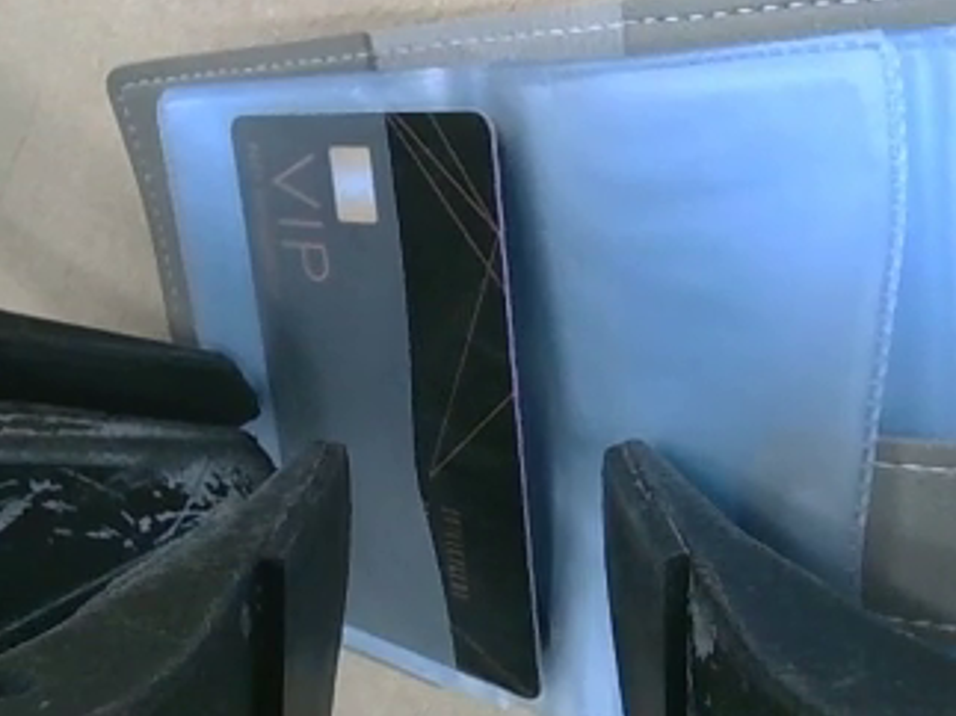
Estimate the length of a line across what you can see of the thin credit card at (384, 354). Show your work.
Actual size ≈ 8.2 cm
Endpoints: (362, 115), (411, 645)
Size in pixels = √((411 − 362)² + (645 − 115)²) = 532 px
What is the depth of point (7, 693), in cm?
7.1
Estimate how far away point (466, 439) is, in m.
0.160
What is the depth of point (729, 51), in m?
0.119
